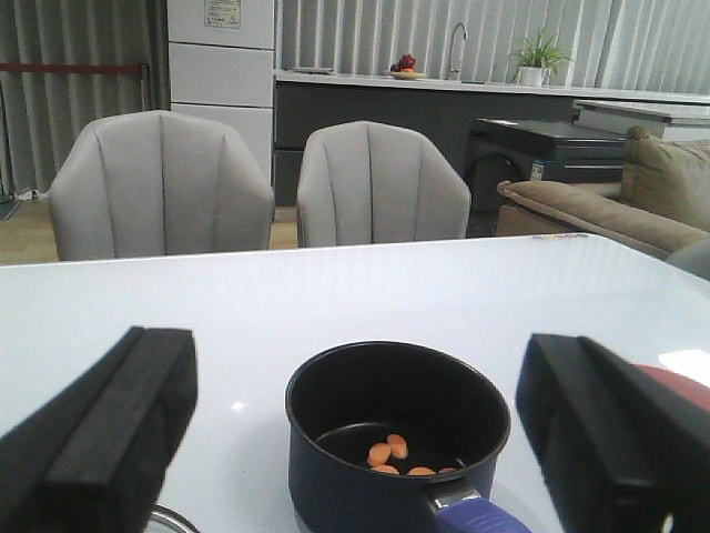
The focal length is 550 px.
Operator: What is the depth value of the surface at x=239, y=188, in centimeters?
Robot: 129.2 cm
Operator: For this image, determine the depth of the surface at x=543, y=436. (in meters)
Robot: 0.097 m
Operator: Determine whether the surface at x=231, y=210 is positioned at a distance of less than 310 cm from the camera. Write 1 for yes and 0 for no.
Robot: 1
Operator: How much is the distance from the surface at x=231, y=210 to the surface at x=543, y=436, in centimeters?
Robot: 125.2 cm
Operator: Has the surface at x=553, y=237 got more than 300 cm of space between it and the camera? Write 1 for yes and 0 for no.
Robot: 0
